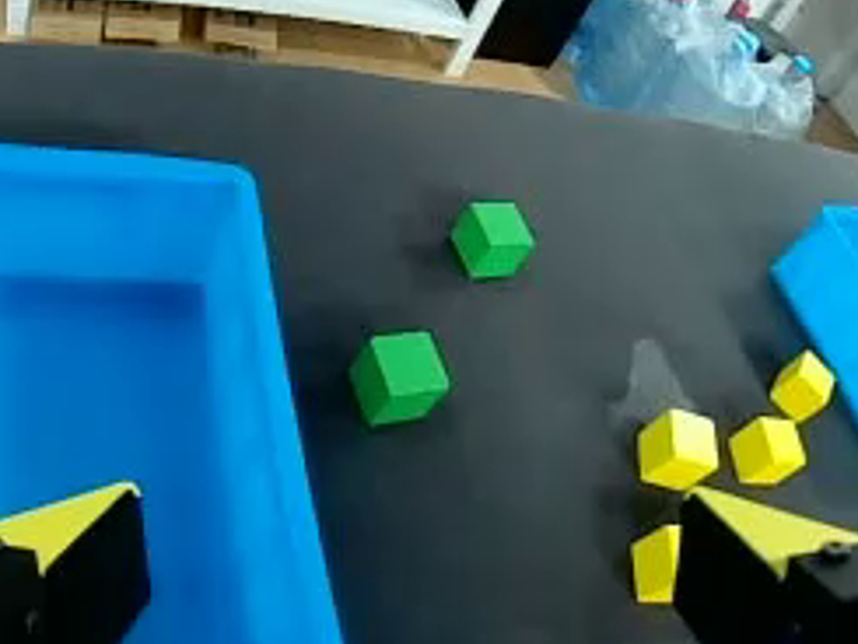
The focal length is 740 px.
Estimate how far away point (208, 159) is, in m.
0.392
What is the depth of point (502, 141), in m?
0.508
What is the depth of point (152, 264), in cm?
31.2
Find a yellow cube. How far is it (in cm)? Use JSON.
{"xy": [681, 439], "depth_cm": 34.5}
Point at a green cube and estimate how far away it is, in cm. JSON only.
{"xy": [400, 379], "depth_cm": 31.2}
